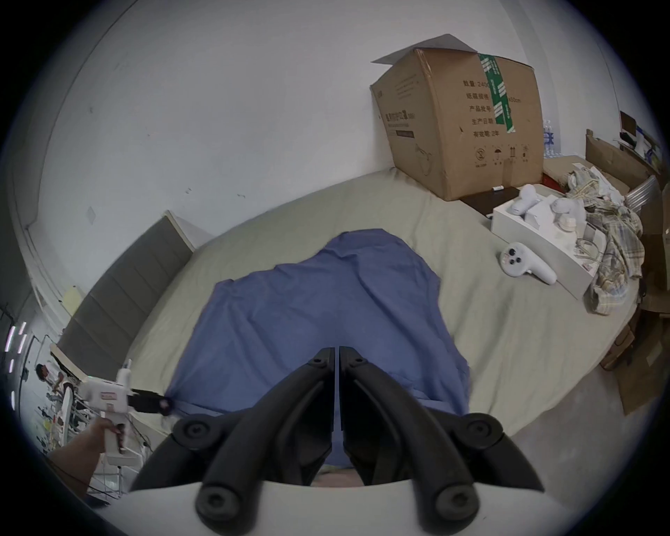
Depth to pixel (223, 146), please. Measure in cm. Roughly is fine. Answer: ~88cm
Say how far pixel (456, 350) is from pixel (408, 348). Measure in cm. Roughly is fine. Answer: ~8cm
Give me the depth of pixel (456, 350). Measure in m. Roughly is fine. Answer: ~0.24m
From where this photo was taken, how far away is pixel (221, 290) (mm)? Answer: ~579mm
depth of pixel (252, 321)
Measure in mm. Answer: ~428mm
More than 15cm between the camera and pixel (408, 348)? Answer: yes
